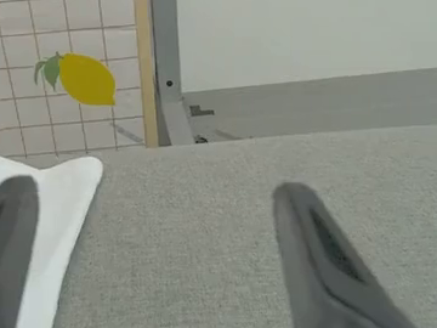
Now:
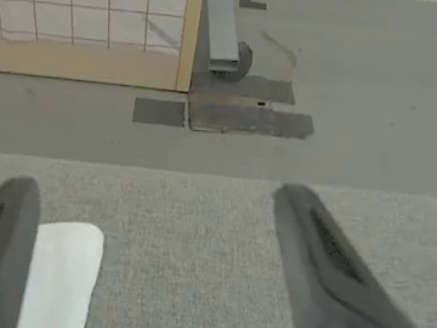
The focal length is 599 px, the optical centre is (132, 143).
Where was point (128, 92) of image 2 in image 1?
hidden
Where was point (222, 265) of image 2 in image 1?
[171, 167]
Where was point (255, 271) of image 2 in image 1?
[193, 166]
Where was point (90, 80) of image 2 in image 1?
hidden
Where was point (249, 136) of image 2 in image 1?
hidden
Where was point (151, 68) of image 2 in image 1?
hidden
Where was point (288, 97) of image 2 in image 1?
hidden
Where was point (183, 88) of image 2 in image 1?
hidden
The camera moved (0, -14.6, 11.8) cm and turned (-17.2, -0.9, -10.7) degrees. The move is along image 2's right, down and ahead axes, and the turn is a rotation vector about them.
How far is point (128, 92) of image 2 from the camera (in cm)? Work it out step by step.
In image 1: hidden, so can't triangulate
Depth: about 85.3 cm
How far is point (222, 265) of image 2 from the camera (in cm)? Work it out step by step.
In image 1: (171, 167)
Lens distortion: small
Corrected for the turn = (171, 167) rotated by (17.2, 0.9, 10.7) degrees = (194, -7)
Disparity in y = -7 - 265 = -272 px
Pixels from centre = -7 - 143 = -150 px
Depth = (focal length * move down - pixels from centre * move ahead) / disparity = (599 * (-14.6) - (-150) * 11.8) / (-272) = (-8745.4 - (-1770)) / (-272) = -6975.4 / (-272) = 25.6 cm
